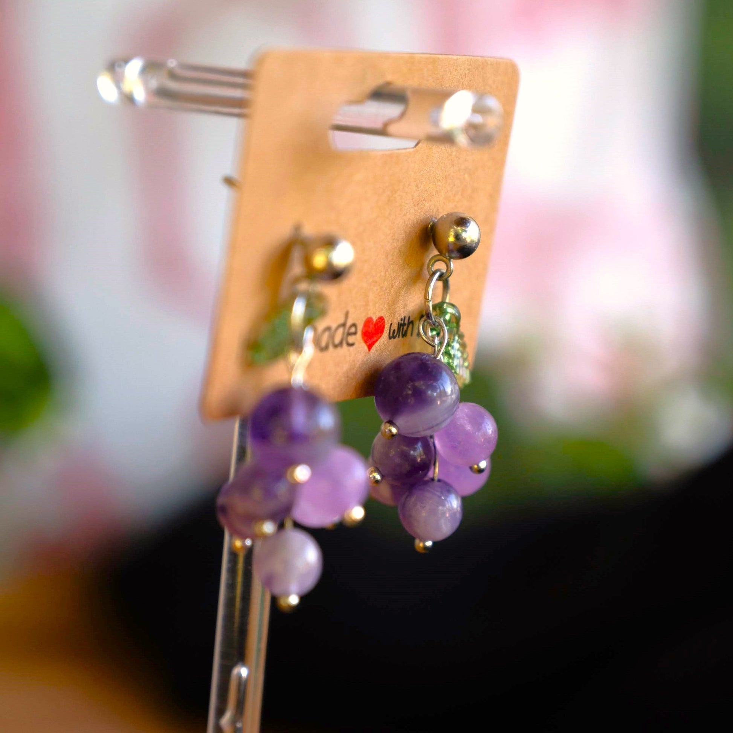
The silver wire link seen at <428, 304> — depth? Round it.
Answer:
The depth is 6in.
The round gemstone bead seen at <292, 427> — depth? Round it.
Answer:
The depth is 5in.
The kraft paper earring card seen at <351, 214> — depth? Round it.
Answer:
The depth is 6in.
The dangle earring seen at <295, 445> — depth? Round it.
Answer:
The depth is 5in.
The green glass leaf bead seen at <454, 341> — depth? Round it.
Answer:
The depth is 6in.
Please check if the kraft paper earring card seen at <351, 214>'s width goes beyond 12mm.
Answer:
yes
